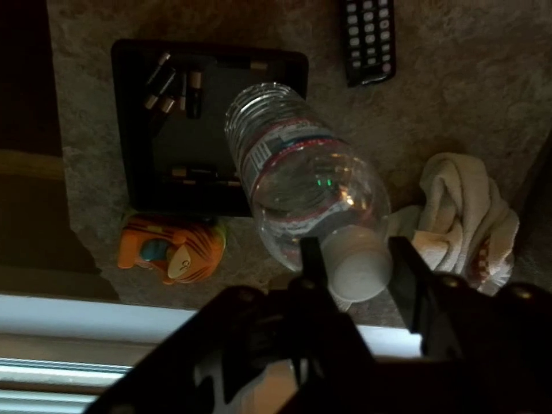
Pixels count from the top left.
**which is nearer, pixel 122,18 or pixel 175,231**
Pixel 122,18.

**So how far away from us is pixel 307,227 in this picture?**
7.2 in.

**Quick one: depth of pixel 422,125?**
18.1 in.

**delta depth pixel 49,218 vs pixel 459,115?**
14.9 in.

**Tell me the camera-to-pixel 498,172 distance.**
19.5 in.

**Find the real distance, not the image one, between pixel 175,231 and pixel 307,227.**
11.9 in.

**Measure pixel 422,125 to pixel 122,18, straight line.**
12.6 in.

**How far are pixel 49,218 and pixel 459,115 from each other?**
29.8 in.

